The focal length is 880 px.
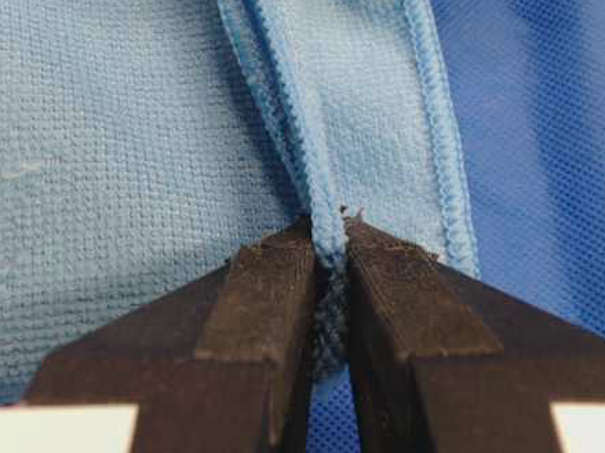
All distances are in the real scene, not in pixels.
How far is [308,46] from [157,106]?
3.2cm

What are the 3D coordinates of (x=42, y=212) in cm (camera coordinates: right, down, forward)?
(-4.8, -0.3, 16.2)

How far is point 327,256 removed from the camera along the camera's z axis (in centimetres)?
14.3

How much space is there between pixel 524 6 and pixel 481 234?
1.99 inches

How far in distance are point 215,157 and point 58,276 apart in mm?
38

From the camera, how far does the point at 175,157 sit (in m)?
0.17

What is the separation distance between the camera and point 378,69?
178 millimetres

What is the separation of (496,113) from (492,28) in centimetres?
1.9

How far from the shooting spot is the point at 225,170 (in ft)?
0.56

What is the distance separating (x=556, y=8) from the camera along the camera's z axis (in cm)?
18.5

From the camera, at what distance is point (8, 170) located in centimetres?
16.3

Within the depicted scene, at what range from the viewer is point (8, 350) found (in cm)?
15.7

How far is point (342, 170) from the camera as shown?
171 millimetres

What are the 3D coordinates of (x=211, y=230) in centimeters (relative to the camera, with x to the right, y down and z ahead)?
(-1.7, 0.1, 16.6)

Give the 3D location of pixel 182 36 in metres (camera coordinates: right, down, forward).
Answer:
(-0.024, -0.039, 0.178)

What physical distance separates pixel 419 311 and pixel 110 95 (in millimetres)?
95

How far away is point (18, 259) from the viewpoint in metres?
0.16

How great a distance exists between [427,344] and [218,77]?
10.1cm
